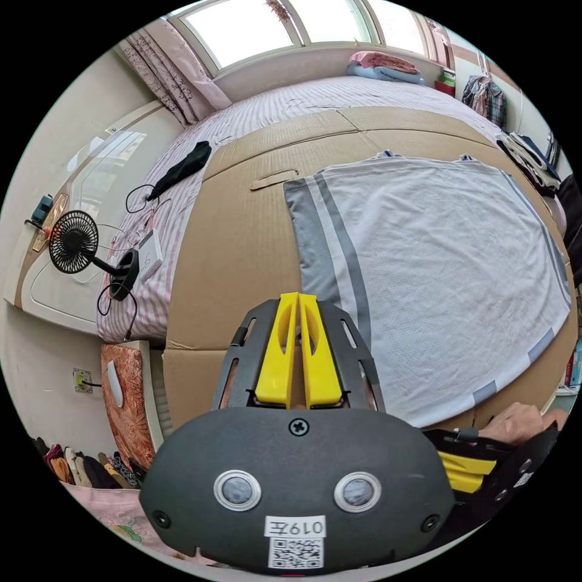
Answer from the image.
Question: Along the viewing direction, how far away is point column 245, row 238, in inches?
Answer: About 11.2 inches

Question: Estimate the real-world distance between point column 288, row 431 and point column 424, row 300. Give it in inches.
Answer: About 8.1 inches

Question: What is the depth value of point column 280, row 143, in inches?
Answer: About 14.8 inches

Question: Please report the distance between the lens and point column 289, row 237. Give it in inches.
Answer: About 10.1 inches

Question: How far off is point column 288, row 431 from whoever took this picture, in inches?
Answer: About 1.8 inches

Question: What depth would a depth sensor at the camera report for point column 424, row 300, in inches?
Answer: About 6.7 inches

Question: Compute the depth of point column 302, row 234 in camera coordinates. Give it in inches.
Answer: About 9.6 inches

